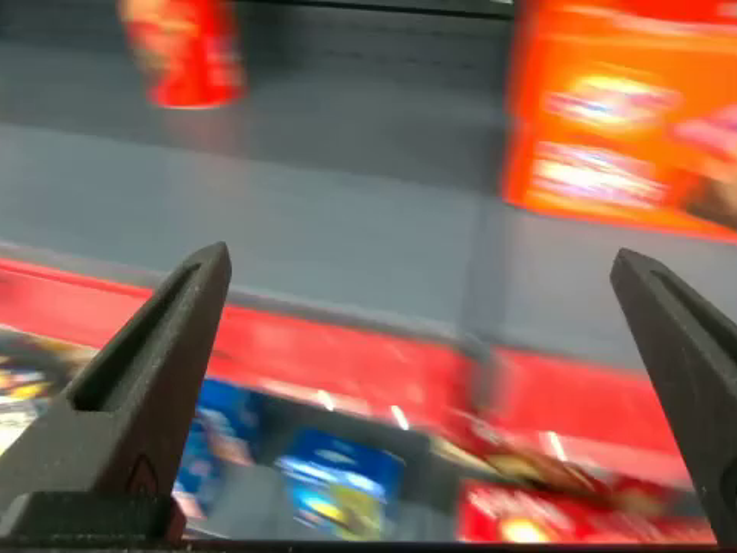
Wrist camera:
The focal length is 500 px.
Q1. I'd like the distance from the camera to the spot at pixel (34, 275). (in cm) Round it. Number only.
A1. 28

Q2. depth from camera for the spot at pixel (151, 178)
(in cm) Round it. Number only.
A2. 34

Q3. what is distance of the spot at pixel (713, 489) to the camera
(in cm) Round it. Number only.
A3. 9

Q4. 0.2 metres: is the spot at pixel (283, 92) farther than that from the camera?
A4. yes

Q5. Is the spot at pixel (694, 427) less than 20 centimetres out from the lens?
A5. yes

